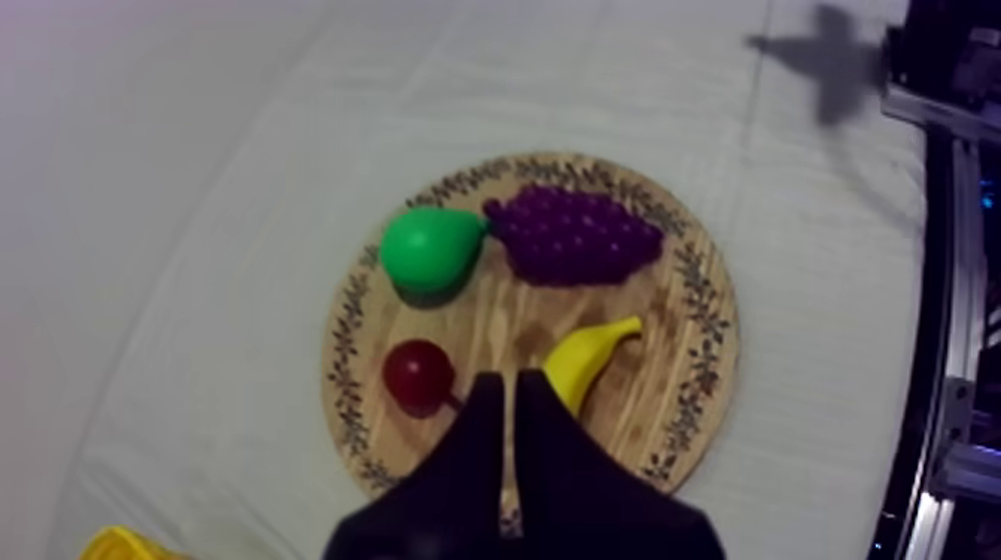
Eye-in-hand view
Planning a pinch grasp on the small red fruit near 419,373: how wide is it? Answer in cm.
4.9 cm.
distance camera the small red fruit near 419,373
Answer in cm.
40.3 cm.
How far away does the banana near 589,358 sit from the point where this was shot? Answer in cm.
38.7 cm.
